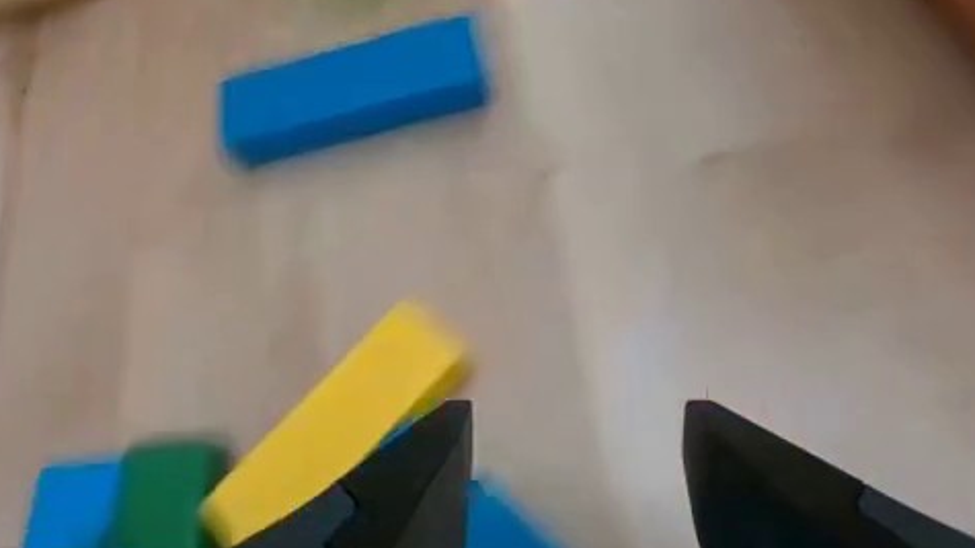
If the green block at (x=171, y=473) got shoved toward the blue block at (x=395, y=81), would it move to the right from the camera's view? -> Yes
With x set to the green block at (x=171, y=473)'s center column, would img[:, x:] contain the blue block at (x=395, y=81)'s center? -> Yes
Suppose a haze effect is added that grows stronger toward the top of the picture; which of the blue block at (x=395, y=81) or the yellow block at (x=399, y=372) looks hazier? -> The blue block
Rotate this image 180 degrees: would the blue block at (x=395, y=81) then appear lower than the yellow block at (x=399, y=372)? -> Yes
